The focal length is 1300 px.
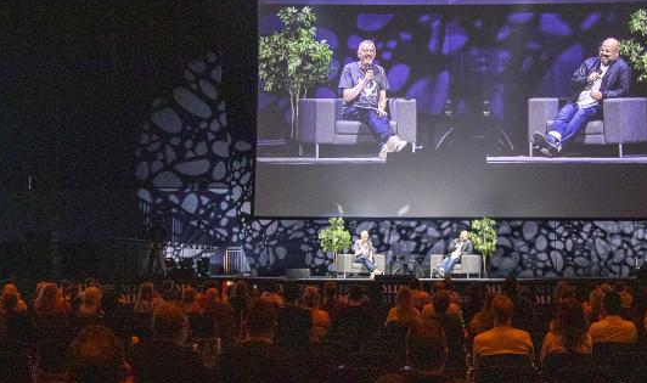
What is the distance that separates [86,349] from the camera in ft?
15.4

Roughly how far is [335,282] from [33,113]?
6.59m

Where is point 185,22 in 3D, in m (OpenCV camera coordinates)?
(-2.46, -3.04, 23.52)

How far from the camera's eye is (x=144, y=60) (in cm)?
2340

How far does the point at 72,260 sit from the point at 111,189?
77.0 inches

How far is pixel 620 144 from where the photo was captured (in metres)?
21.6

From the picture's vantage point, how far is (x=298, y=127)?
22.2m

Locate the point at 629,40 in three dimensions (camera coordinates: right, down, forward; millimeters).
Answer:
(5208, -2559, 21694)

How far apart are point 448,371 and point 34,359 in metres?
3.40

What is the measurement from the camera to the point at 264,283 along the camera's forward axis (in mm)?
20846

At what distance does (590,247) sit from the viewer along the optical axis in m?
23.0

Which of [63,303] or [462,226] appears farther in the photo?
[462,226]

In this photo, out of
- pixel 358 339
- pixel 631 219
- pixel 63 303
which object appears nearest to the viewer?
pixel 358 339

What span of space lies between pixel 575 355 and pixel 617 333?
1.20 m

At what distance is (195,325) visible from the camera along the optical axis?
41.1 feet

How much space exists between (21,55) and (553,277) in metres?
10.2

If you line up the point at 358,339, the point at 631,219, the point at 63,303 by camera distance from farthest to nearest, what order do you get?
the point at 631,219 → the point at 63,303 → the point at 358,339

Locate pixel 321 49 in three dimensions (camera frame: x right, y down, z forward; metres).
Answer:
(-0.03, -2.43, 22.19)

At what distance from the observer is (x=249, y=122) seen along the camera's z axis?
23661mm

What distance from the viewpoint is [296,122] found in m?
22.3

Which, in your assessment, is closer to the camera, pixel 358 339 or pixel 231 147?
pixel 358 339

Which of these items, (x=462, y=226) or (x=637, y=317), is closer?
(x=637, y=317)

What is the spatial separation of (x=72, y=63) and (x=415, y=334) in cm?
1828
